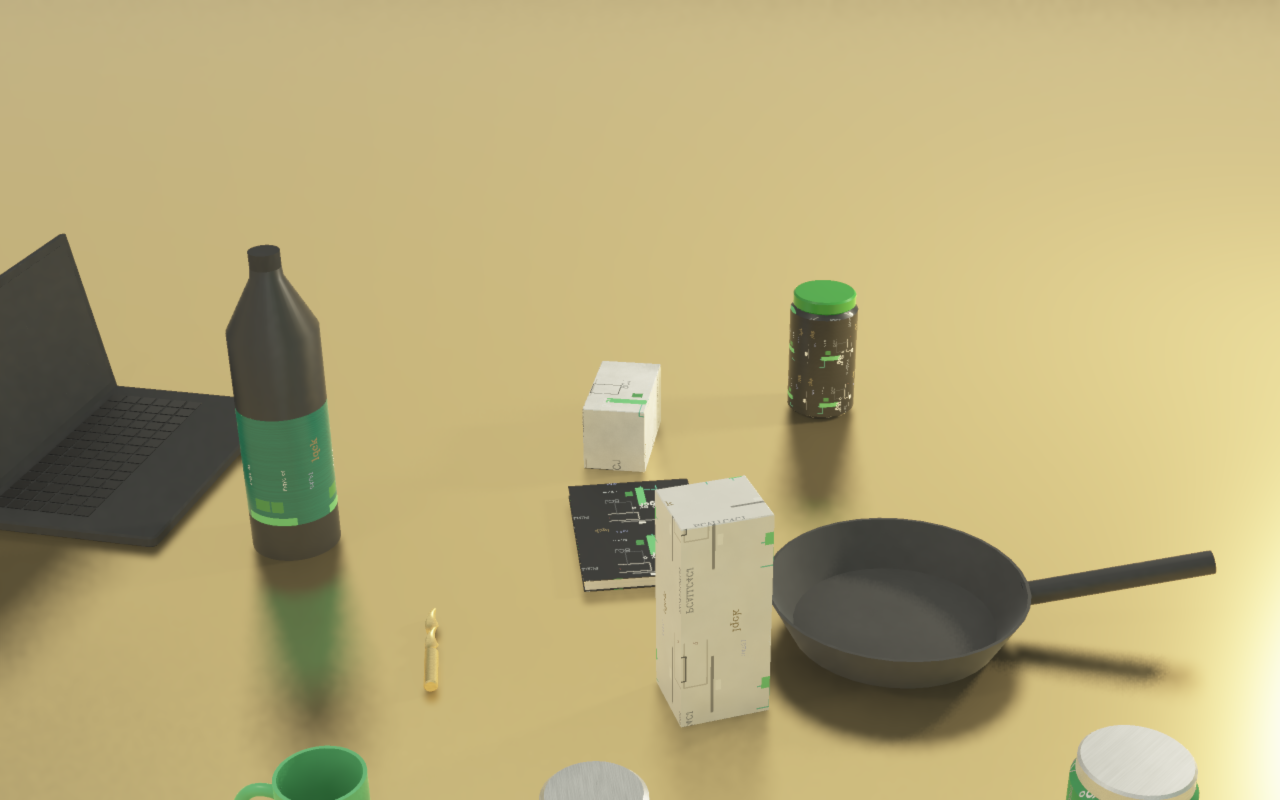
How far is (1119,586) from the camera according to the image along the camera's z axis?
1.529m

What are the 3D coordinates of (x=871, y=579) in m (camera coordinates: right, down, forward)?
(0.222, 0.172, 1.623)

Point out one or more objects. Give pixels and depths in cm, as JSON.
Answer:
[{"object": "bottle", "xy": [282, 415], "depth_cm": 160.0}, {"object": "box", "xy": [713, 599], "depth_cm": 137.9}]

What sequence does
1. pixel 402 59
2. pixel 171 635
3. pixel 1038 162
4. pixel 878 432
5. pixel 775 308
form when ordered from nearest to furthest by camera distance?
1. pixel 171 635
2. pixel 878 432
3. pixel 775 308
4. pixel 1038 162
5. pixel 402 59

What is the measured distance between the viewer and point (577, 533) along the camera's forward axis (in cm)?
168.8

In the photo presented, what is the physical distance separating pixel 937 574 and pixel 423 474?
1.849ft

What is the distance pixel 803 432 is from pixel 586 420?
261mm

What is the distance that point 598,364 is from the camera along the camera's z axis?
2.069 metres

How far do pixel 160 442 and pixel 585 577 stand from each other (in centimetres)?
55.5

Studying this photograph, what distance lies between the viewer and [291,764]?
1244 mm

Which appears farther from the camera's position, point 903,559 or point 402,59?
point 402,59

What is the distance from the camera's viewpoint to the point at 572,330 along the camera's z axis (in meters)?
2.160

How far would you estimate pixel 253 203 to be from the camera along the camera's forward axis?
2597 millimetres

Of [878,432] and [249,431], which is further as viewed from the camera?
[878,432]

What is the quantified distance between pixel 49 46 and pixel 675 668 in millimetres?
2558

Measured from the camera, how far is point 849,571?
64.39 inches

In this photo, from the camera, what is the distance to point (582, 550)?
1.659 m

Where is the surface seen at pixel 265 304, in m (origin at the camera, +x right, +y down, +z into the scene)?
(-0.347, -0.089, 1.568)
